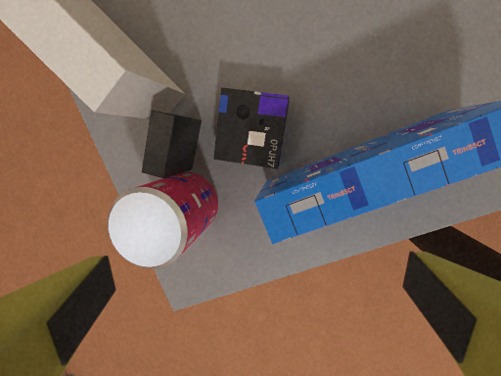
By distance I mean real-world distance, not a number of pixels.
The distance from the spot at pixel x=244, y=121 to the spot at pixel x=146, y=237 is 0.143 m.
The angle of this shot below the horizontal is 77°.
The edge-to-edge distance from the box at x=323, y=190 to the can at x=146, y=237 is 0.061 m.
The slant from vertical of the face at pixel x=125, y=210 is 90°.
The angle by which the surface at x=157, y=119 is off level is 0°.
